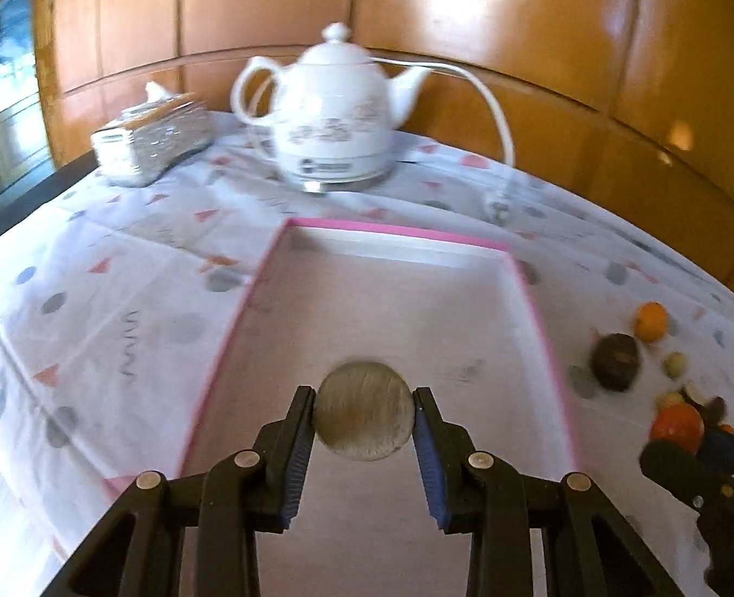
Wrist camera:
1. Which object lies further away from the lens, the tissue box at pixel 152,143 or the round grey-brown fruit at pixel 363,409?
the tissue box
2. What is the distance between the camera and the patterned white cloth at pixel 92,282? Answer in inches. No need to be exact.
9 inches
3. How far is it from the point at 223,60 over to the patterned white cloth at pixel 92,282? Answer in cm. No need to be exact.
49 centimeters
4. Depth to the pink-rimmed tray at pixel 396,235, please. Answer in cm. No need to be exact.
27 centimeters
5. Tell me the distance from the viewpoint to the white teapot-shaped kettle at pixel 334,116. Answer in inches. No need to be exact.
12 inches
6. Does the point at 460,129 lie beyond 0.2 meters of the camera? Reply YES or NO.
YES
